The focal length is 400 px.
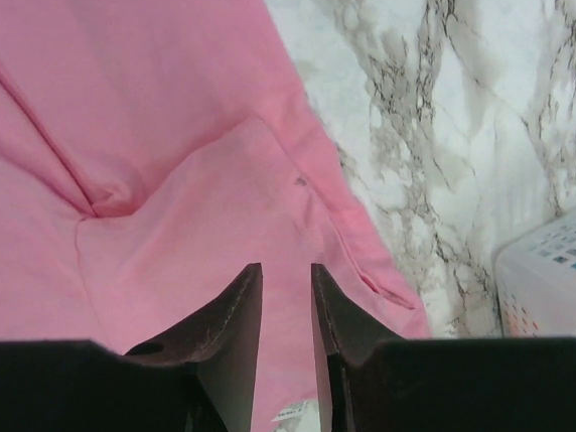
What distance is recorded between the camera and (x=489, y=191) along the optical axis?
0.891 feet

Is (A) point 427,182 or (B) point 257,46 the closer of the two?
(B) point 257,46

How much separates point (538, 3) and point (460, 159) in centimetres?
9.8

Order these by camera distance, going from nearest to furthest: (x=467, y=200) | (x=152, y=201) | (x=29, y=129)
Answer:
1. (x=29, y=129)
2. (x=152, y=201)
3. (x=467, y=200)

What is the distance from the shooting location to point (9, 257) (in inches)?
8.08

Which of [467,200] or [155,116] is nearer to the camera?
[155,116]

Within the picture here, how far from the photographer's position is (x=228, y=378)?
82mm

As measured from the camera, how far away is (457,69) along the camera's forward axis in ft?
0.748

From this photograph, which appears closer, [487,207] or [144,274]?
[144,274]

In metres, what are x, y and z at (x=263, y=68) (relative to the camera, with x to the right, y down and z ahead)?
(-0.012, -0.073, 0.197)

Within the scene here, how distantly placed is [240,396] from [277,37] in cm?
16.2

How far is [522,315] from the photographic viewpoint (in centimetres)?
26.6

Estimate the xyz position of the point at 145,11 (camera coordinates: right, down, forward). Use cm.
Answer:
(-6.3, -9.0, 17.7)

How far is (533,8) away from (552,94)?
5.9 cm

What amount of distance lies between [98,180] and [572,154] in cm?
31.4

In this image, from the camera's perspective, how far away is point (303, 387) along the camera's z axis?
30.2 centimetres

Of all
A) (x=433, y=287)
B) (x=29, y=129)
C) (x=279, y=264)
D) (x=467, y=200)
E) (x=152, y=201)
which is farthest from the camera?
(x=433, y=287)

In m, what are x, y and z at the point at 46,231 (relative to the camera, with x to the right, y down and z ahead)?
(-0.123, 0.008, 0.205)

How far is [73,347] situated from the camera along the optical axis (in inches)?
1.39

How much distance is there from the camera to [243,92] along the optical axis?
200 millimetres

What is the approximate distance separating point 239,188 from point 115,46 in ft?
0.294

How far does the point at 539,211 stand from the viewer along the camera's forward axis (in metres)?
0.292

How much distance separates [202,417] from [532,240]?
29.2 centimetres
